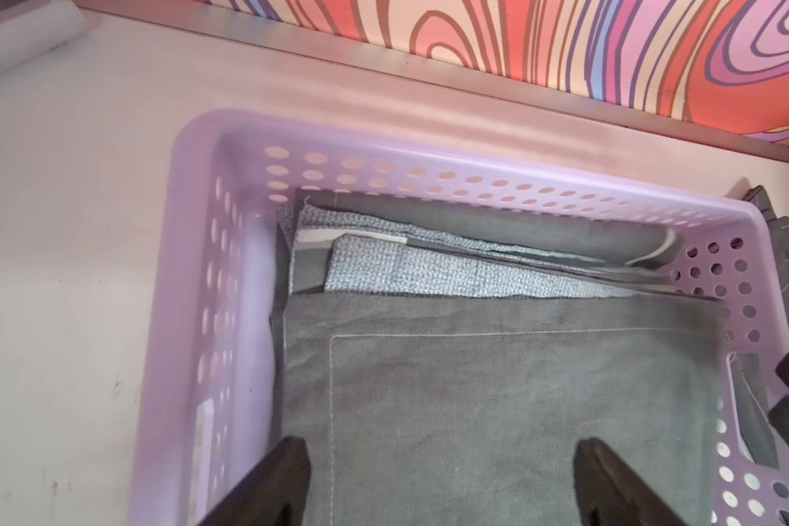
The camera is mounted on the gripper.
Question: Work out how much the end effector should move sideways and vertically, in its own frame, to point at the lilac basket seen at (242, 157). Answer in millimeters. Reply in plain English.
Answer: To center the lilac basket seen at (242, 157) on the tool axis, the gripper moves 78 mm left and 55 mm up.

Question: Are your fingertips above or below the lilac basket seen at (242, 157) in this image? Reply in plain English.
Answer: In the image, the fingertips are below the lilac basket seen at (242, 157).

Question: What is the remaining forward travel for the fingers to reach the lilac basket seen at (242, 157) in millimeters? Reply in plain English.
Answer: In the pointing direction, the distance still to close between the jaws and the lilac basket is 83 mm.

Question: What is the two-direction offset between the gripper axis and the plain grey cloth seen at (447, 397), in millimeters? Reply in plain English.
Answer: The in-plane displacement from the gripper axis to the plain grey cloth seen at (447, 397) amounts to 4 mm right and 56 mm down.

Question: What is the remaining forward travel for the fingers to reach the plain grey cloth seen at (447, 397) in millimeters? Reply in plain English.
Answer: In the pointing direction, the distance still to close between the jaws and the plain grey cloth seen at (447, 397) is 71 mm.

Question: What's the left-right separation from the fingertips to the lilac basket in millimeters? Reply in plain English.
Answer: Compared with the fingertips, the lilac basket sits off to the side by 78 mm left.

